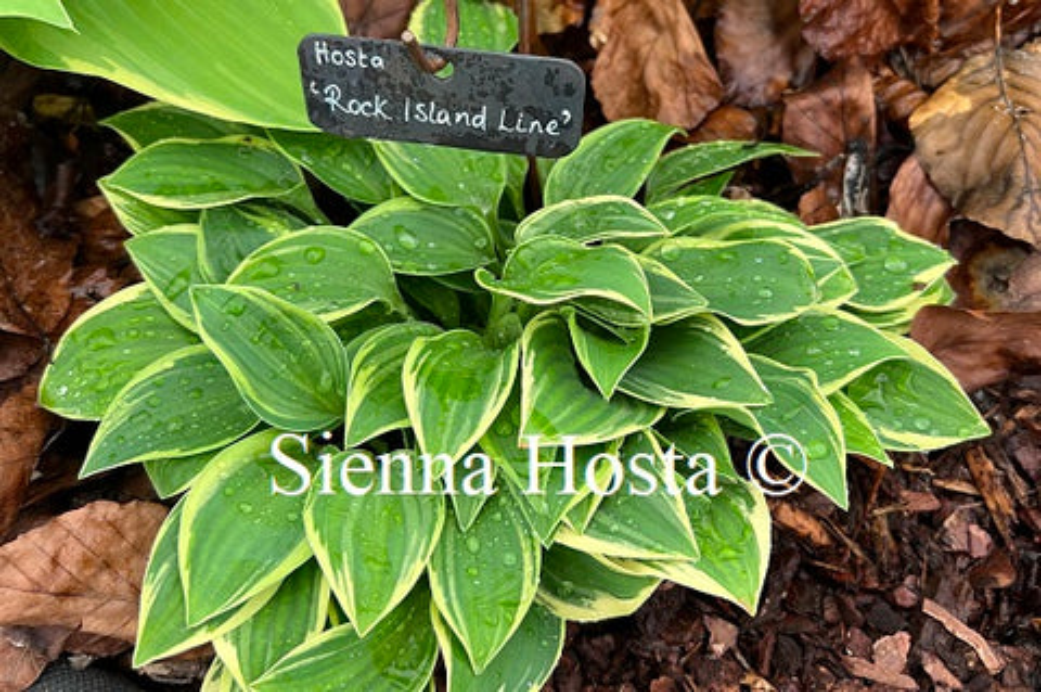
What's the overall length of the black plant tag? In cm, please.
9.4 cm

